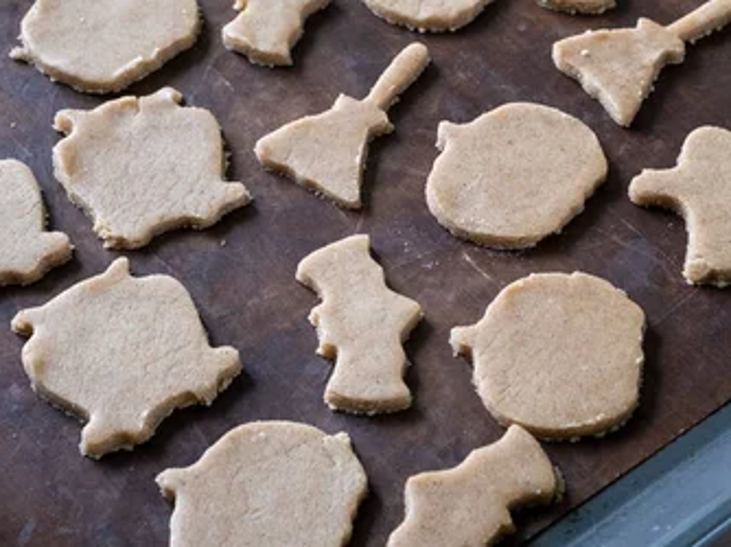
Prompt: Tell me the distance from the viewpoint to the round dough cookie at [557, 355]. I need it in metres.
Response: It's about 0.689 meters away.

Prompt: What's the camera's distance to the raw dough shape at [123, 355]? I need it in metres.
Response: That's 0.688 meters.

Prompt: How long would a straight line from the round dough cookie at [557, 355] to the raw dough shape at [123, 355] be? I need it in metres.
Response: It's about 0.132 meters.

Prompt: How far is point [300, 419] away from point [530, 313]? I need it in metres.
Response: Just about 0.078 meters.

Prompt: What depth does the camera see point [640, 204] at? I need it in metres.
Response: 0.736 meters, roughly.

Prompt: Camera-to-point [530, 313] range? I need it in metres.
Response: Point [530, 313] sits about 0.698 meters away.

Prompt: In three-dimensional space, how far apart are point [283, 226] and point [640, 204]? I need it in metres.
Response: Approximately 0.116 meters.

